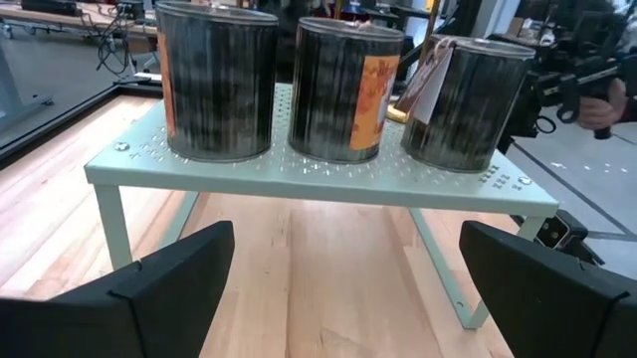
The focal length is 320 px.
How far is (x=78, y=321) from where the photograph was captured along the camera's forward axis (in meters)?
0.047

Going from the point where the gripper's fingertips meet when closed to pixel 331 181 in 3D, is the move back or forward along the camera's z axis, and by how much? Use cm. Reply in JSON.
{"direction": "forward", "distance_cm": 11.0}

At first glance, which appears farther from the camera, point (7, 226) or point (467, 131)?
point (7, 226)

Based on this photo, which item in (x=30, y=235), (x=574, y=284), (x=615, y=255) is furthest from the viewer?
(x=615, y=255)

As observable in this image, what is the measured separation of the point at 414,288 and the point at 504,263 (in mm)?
299

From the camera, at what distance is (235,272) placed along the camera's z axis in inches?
13.59

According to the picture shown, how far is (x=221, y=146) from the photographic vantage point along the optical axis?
0.697 ft

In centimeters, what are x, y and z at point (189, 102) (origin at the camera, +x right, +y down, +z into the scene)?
(-8.0, -4.8, 19.6)

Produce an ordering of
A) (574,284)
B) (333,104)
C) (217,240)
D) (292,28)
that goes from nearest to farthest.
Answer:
(574,284), (217,240), (333,104), (292,28)

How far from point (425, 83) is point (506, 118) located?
6.6 cm

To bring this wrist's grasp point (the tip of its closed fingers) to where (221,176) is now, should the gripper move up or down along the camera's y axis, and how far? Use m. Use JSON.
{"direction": "up", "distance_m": 0.023}

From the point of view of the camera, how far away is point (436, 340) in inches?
12.10

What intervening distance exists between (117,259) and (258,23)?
0.201 m

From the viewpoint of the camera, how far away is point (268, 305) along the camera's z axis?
315 millimetres

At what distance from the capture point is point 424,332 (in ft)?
1.030

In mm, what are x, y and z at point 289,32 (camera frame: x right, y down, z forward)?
(-51, -237, 506)

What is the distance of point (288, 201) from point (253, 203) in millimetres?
51

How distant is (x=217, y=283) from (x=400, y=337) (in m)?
0.264

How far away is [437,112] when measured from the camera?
9.38 inches

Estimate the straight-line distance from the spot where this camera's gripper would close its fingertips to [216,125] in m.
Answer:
0.133

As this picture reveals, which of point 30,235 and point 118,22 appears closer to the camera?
point 30,235

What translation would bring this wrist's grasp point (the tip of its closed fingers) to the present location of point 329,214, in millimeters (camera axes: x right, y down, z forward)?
(2, 27, 354)

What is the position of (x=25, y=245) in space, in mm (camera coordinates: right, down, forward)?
(-309, 66, 333)

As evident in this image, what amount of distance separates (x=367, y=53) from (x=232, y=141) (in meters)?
0.104

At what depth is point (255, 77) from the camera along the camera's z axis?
0.200m

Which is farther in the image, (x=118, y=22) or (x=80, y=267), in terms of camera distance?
(x=118, y=22)

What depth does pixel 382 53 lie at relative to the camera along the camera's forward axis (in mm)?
207
